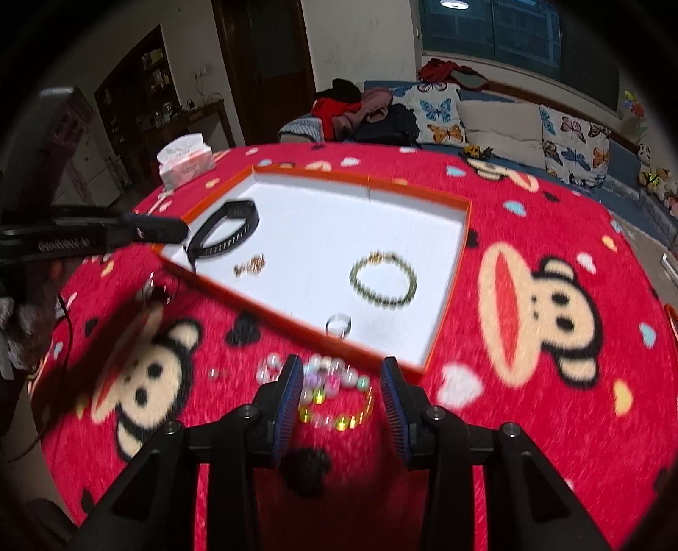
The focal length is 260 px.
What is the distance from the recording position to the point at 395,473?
0.398ft

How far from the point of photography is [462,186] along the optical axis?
0.991 feet

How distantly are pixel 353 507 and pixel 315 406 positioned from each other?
0.069m

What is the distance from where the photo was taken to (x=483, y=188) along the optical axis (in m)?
0.297

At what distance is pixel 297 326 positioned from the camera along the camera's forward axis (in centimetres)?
16.6

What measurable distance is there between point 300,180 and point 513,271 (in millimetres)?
274

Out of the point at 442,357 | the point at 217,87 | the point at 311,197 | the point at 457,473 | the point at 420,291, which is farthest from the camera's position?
the point at 217,87

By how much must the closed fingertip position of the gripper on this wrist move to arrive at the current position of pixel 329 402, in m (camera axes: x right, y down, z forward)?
(-0.008, 0.033, 0.026)

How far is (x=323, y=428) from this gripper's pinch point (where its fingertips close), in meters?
0.050

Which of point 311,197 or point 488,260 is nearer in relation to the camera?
point 488,260

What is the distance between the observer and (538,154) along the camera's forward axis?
1.086 m

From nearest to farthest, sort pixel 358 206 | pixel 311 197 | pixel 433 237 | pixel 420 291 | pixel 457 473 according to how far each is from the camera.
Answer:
pixel 457 473 → pixel 420 291 → pixel 433 237 → pixel 358 206 → pixel 311 197

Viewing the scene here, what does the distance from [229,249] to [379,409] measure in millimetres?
211

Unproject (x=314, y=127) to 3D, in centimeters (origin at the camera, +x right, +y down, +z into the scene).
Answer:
(-13.1, -86.5, 115.9)

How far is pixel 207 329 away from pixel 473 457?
0.207 m

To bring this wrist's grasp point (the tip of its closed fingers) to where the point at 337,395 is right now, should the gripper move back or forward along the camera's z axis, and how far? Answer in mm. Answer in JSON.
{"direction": "forward", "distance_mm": 29}

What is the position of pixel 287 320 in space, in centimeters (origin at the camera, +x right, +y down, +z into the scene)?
(-3.3, 1.7, 16.4)

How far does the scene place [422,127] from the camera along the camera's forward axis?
49.59 inches

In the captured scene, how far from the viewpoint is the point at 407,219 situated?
0.261 m

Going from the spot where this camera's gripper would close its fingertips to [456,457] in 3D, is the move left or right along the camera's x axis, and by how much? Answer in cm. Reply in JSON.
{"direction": "right", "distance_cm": 3.1}

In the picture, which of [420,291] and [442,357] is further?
[420,291]

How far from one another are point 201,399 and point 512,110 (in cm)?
188.8

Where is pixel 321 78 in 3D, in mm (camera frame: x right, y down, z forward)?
(-139, -1664, 1513)

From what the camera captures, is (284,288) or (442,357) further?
(284,288)

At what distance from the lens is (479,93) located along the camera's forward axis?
3.683 ft

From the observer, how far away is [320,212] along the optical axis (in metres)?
0.284

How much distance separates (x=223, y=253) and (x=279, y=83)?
237.2 cm
